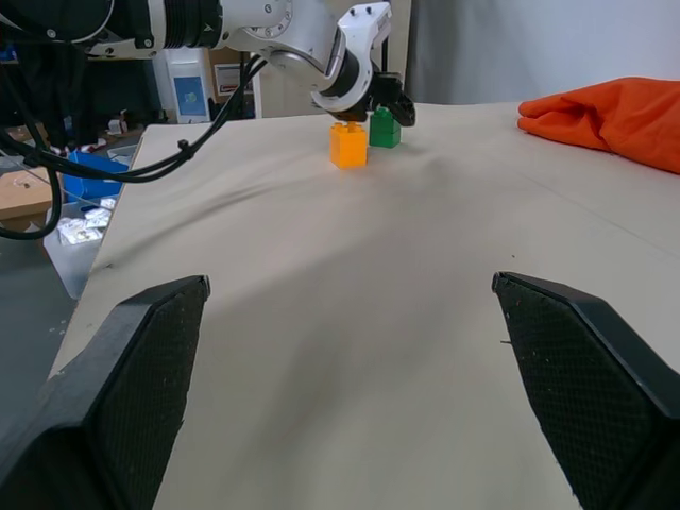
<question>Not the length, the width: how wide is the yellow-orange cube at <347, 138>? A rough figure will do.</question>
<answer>about 4 cm</answer>
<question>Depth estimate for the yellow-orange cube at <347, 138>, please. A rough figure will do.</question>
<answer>about 43 cm</answer>
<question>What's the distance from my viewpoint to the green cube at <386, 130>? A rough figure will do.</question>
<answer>about 50 cm</answer>
